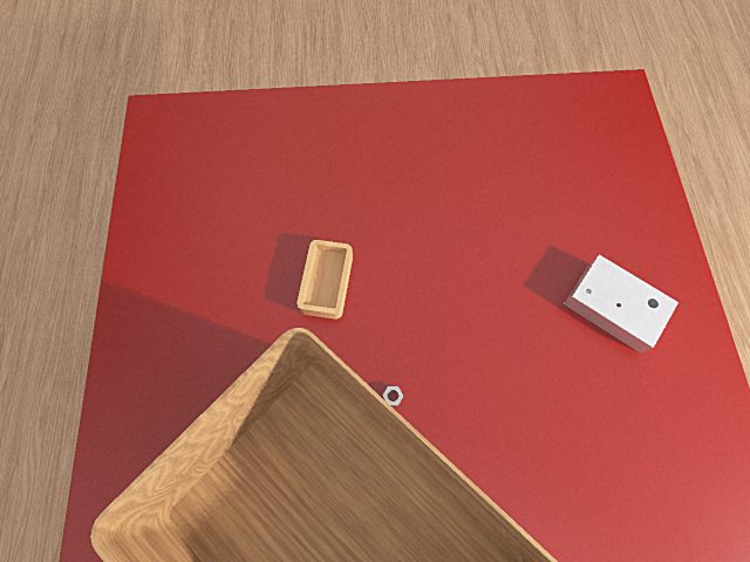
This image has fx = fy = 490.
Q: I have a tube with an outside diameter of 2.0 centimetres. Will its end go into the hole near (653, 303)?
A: no
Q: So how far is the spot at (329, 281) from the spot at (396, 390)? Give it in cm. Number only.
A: 12.3
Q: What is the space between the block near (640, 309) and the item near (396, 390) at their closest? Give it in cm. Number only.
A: 18.0
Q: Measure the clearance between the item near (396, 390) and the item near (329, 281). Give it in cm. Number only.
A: 8.1
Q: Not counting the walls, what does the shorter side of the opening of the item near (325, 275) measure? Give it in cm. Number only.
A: 3.2
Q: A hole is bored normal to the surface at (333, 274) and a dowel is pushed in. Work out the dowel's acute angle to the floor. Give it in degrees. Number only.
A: 90
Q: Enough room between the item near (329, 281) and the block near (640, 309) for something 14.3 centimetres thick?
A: yes
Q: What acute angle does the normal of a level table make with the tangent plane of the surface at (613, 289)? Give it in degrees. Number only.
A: 90
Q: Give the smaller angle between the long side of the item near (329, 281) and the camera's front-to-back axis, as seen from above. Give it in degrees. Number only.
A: 9
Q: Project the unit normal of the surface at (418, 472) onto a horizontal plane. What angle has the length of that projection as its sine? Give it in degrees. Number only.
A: 0
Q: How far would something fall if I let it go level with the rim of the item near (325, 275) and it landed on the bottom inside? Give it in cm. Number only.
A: 1.3
